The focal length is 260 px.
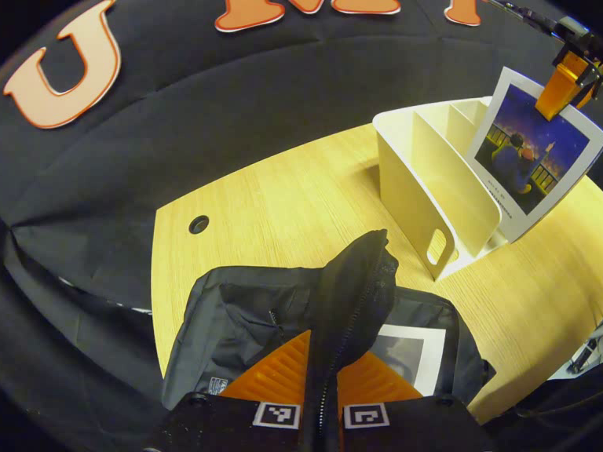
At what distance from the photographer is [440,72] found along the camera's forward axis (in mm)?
485

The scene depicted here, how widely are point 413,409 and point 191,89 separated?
57.2 cm

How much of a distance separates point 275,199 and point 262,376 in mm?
491

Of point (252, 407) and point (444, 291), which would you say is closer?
point (252, 407)

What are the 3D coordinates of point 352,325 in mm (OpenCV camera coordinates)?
(23, 52, 106)

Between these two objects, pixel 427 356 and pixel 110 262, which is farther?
pixel 110 262

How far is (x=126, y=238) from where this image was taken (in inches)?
27.44

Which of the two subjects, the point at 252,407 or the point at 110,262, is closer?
the point at 252,407

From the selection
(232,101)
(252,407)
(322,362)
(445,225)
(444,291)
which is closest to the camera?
(252,407)

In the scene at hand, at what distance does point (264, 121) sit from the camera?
532mm

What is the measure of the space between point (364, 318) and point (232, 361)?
287mm

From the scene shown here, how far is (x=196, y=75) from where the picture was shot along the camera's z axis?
0.37m

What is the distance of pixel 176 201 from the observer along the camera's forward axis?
0.67 meters

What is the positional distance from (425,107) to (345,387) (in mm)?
445

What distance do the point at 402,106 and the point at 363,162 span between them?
0.26 metres

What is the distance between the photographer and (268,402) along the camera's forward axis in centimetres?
6.8

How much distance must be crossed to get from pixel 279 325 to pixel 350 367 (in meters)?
0.27

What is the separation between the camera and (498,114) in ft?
0.71

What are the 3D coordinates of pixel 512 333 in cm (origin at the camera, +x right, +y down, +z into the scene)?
(33.3, 18.8, 25.6)

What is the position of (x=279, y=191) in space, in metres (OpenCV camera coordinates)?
(-0.050, -0.089, 0.569)

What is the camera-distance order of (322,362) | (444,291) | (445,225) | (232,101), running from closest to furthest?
(322,362)
(445,225)
(444,291)
(232,101)

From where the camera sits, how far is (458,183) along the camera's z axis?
0.32m

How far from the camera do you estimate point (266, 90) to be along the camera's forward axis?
1.500 feet
